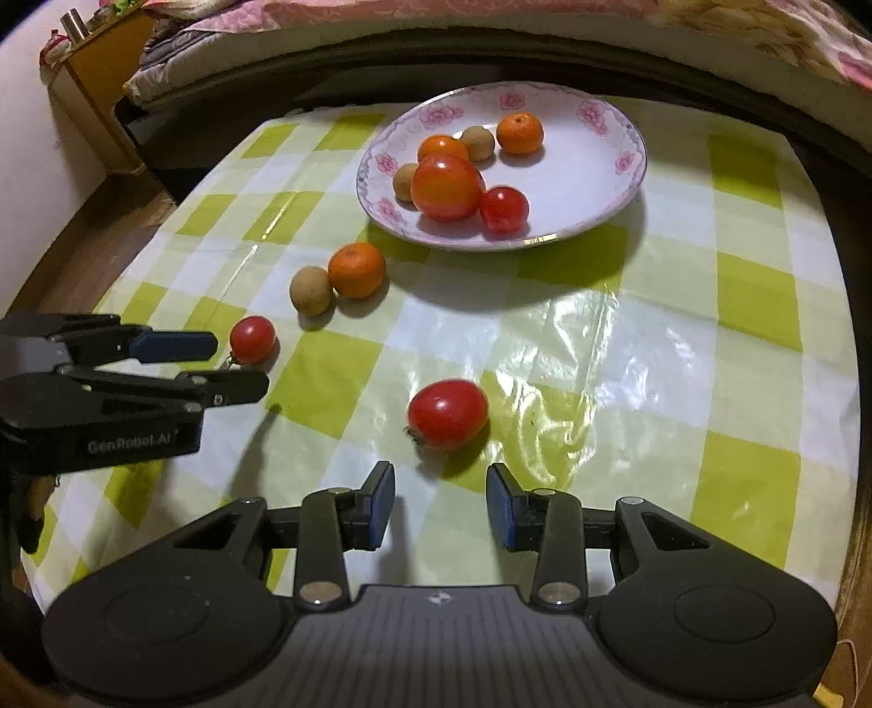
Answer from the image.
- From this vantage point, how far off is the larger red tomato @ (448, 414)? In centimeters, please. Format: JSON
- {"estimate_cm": 16.0}
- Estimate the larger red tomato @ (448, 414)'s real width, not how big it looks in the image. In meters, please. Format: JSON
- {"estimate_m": 0.035}
